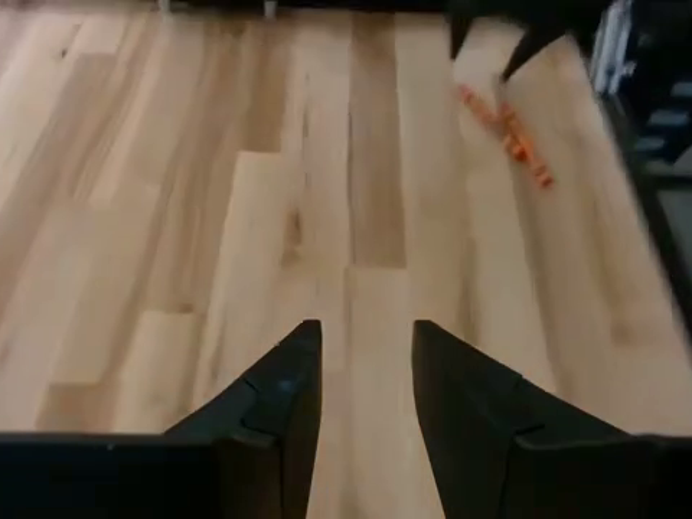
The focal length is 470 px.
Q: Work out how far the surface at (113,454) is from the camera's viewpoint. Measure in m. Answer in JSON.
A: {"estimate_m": 0.033}
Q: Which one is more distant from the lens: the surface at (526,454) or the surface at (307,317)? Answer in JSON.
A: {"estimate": "surface at (307,317)"}
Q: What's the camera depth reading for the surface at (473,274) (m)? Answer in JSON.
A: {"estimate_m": 0.332}
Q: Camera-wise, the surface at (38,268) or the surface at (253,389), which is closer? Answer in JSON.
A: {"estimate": "surface at (253,389)"}
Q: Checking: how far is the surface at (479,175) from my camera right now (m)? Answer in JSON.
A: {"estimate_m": 0.380}
